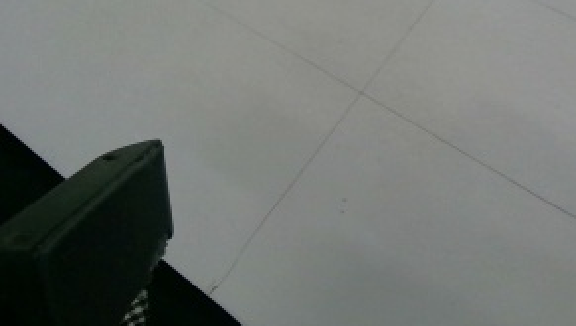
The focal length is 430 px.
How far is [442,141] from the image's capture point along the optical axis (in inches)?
7.31

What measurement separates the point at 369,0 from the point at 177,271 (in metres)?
0.16

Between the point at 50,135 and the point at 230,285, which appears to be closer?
the point at 230,285

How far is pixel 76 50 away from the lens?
0.23m

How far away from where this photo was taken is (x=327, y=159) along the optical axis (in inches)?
7.58

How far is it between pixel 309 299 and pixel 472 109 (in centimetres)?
11.0

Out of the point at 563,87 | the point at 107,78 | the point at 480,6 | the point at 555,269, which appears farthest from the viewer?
the point at 107,78

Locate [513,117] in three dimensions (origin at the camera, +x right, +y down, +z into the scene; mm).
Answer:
(102, -20, 183)

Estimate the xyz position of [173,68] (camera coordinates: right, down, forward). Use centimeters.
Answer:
(-5.7, -4.8, 22.2)

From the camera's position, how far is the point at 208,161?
202 millimetres

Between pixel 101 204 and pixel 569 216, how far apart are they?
17.3cm

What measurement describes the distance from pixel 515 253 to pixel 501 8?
0.12 metres

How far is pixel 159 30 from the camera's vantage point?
231 millimetres

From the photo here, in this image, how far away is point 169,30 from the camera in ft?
0.76

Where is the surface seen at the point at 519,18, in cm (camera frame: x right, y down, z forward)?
(11.6, -7.2, 19.9)

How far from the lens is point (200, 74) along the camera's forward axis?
218mm

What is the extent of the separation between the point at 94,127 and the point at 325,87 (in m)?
0.11

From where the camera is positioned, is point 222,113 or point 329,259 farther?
point 222,113

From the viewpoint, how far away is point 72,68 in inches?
9.11

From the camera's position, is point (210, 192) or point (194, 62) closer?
point (210, 192)

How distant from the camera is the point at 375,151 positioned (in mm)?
190

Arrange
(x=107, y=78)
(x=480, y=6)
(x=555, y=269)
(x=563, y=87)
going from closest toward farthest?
(x=555, y=269)
(x=563, y=87)
(x=480, y=6)
(x=107, y=78)

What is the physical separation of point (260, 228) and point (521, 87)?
0.443 feet
